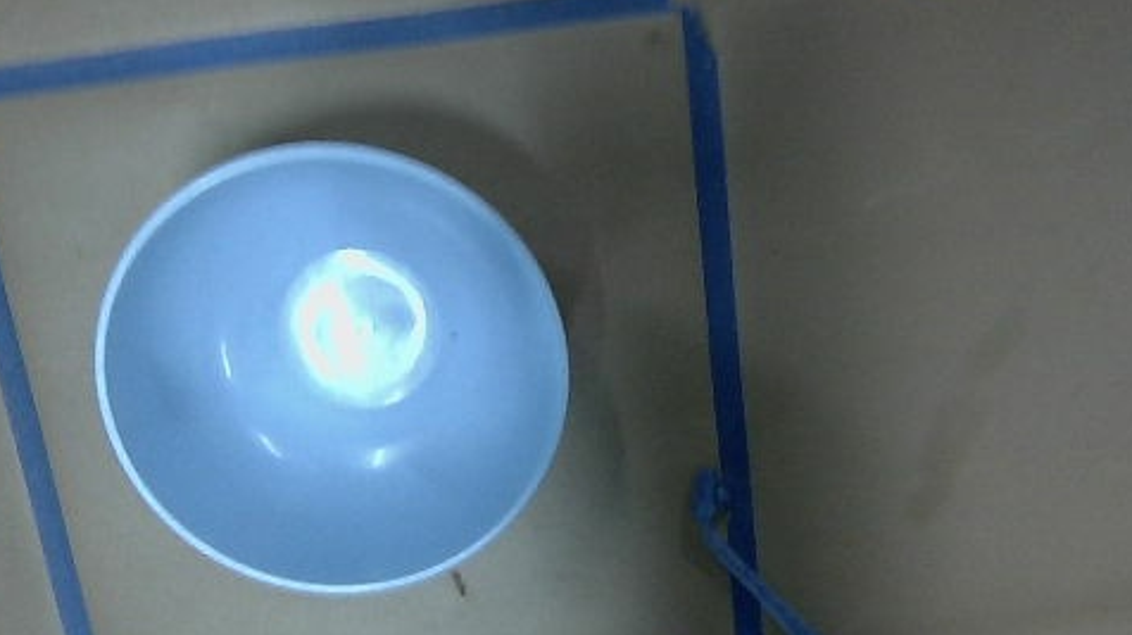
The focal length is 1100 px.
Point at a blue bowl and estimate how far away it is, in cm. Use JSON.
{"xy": [334, 357], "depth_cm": 37.3}
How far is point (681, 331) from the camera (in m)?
0.38
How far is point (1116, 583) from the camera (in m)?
0.40
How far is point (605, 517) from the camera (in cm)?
39.4
